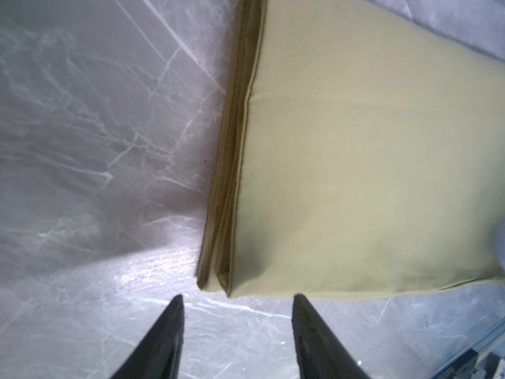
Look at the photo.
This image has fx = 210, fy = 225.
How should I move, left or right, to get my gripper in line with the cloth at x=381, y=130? right
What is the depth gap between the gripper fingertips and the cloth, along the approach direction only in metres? 0.073 metres
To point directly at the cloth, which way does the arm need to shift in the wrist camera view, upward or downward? up
